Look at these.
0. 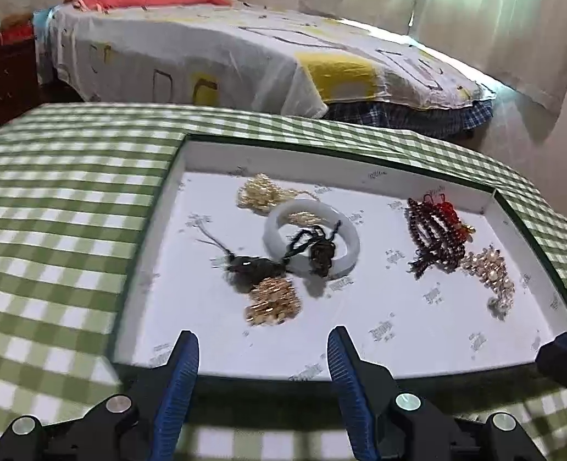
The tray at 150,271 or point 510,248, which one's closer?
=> tray at 150,271
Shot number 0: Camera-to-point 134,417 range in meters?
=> 0.066
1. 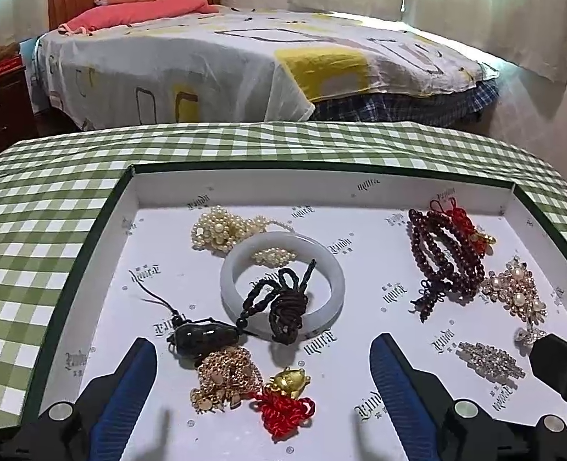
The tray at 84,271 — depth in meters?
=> 0.152
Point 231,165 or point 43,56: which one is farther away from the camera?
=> point 43,56
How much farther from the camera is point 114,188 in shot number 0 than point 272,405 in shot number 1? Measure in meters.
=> 0.128
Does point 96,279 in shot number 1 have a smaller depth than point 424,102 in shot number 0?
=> Yes
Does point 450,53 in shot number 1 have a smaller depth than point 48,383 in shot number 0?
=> No
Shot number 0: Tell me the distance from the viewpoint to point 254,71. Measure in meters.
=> 0.548
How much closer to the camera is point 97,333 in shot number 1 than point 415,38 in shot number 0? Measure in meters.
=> 1.371
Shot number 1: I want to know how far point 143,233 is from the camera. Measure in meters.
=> 0.219
